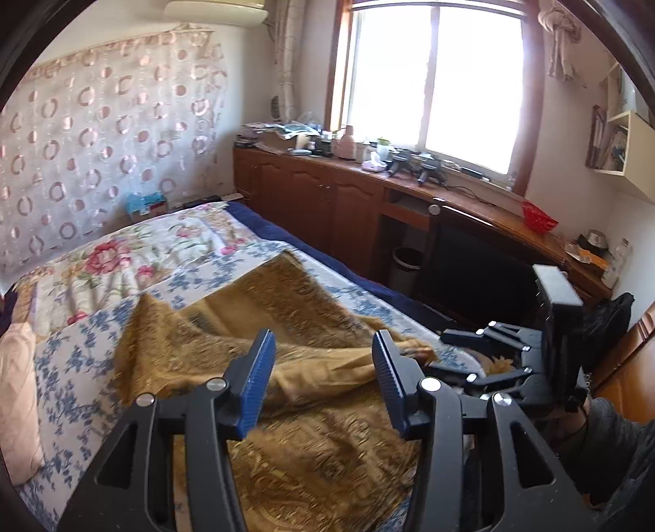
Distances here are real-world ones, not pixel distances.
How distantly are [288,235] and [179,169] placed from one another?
1284 millimetres

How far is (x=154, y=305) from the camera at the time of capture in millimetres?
241

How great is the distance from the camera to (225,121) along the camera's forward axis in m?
1.71

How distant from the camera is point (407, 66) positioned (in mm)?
1227

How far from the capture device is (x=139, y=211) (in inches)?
54.00

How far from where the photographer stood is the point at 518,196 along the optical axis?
1.11 metres

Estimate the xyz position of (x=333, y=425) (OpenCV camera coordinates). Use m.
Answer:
(0.006, 0.137, 0.193)

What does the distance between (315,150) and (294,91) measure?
25.96 inches

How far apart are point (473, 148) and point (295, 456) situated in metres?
1.74

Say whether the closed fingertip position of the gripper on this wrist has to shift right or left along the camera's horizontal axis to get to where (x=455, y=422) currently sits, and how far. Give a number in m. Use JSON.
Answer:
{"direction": "right", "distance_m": 0.037}

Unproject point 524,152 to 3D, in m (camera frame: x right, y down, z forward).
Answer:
(1.189, -0.713, 1.023)

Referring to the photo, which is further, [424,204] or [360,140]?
[360,140]

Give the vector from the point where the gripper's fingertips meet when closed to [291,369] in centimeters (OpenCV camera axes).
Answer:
(-3.3, 6.1, 10.3)

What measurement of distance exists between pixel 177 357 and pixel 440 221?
2.252 feet

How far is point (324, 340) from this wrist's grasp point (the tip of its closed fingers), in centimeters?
17.0

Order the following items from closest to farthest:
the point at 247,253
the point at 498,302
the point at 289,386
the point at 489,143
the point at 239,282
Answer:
the point at 289,386 < the point at 239,282 < the point at 247,253 < the point at 498,302 < the point at 489,143

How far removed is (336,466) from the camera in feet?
0.53

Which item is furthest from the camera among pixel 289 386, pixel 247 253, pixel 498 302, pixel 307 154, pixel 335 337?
pixel 307 154

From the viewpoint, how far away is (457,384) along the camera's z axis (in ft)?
0.65

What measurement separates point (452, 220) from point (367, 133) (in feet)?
4.38

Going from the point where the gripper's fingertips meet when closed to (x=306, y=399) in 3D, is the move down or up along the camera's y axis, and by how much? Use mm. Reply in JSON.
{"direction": "down", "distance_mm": 84}

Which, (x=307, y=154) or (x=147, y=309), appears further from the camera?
(x=307, y=154)

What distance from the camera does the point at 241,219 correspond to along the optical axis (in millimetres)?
1214

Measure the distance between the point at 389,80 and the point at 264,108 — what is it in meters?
1.18

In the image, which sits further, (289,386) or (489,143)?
(489,143)

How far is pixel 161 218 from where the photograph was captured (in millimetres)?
1149

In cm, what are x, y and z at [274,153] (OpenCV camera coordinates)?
(-35.9, -83.3, 160.9)
